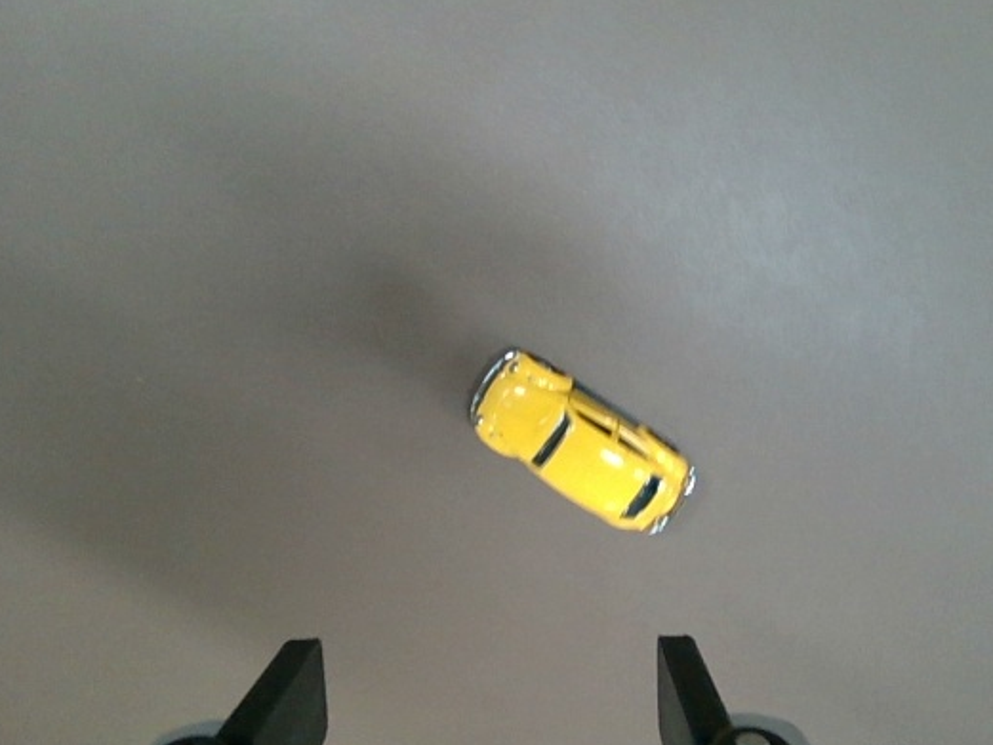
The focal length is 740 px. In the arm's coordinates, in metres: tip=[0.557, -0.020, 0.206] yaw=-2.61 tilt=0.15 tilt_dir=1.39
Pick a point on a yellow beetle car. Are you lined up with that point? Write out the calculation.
Yellow beetle car: pixel (532, 412)
Spot straight below the gripper: (550, 436)
Error right in the picture ~ -0.008 m
Error up in the picture ~ 0.010 m
Picture right, in the arm's axes = (cos(yaw), sin(yaw)) = (cos(-2.61), sin(-2.61)) = (-0.862, -0.507)
Picture up, in the arm's axes = (-sin(yaw), cos(yaw)) = (0.507, -0.862)
Move = error right * picture right + error up * picture up = -0.008 * (-0.862, -0.507) + 0.010 * (0.507, -0.862) = (0.012, -0.005) m
Target = tip + move = (0.557, -0.020) + (0.012, -0.005) = (0.569, -0.025) m
Length of the move = sqrt(0.012**2 + (-0.005)**2) = 0.013 m
Lined up (within 0.02 m)? 0.013 < 0.02, so yes
